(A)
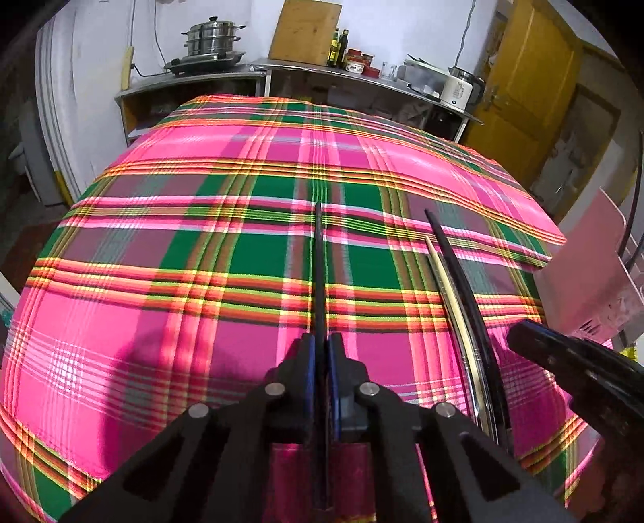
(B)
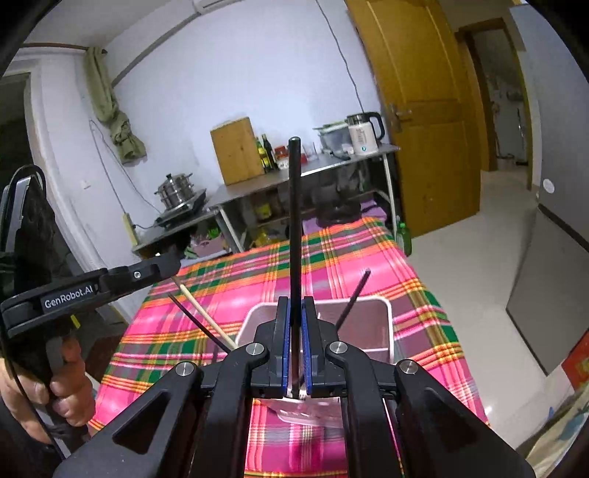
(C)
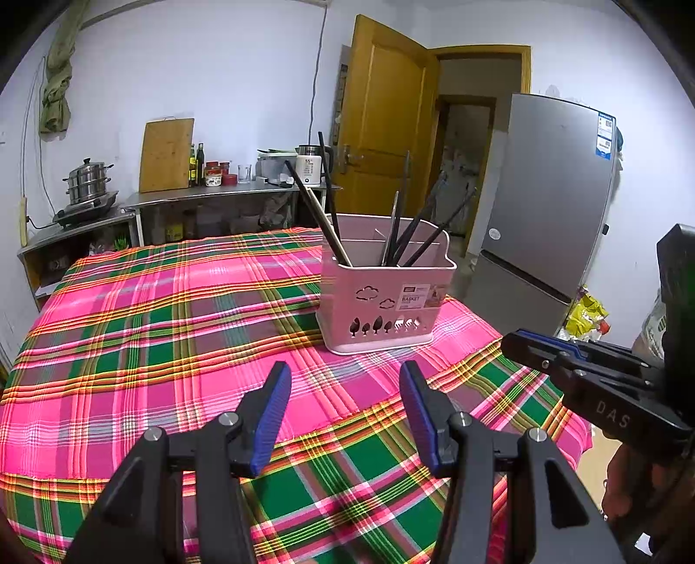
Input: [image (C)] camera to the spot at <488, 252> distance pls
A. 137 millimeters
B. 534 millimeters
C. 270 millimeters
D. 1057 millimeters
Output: D
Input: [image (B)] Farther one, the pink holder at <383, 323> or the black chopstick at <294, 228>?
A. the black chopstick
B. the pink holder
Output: B
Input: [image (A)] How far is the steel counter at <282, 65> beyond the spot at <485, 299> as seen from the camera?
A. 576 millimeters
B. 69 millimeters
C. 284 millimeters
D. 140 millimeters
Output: A
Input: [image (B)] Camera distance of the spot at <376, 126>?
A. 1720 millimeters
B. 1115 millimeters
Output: B
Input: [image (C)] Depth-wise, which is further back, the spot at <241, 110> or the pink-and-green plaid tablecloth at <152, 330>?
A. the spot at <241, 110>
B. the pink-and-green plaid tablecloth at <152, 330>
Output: A
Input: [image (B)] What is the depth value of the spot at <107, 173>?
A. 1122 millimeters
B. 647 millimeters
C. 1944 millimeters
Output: A
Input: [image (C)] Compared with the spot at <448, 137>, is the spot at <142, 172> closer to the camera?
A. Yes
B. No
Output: A
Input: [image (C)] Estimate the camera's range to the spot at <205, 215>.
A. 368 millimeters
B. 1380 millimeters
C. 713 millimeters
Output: B
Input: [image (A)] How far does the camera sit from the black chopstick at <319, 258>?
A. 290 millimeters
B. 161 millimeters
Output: B
